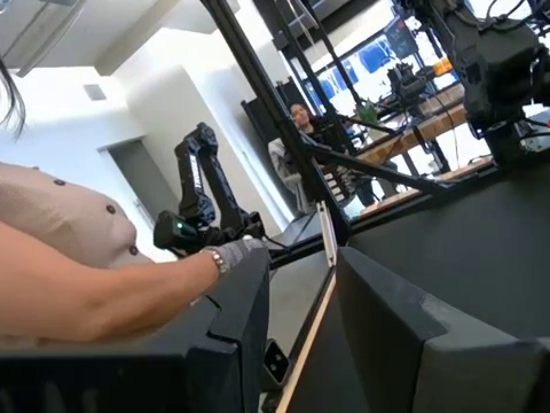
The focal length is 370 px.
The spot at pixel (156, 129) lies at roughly 462.6 cm from the camera.
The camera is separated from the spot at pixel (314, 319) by 61.4 cm.
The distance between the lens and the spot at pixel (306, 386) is 47.3 cm.
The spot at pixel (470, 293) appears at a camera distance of 45.6 cm.
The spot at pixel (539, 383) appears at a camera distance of 3.7 cm.
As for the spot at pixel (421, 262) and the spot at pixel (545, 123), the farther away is the spot at pixel (545, 123).
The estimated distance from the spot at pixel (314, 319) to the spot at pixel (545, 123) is 56.6 cm.
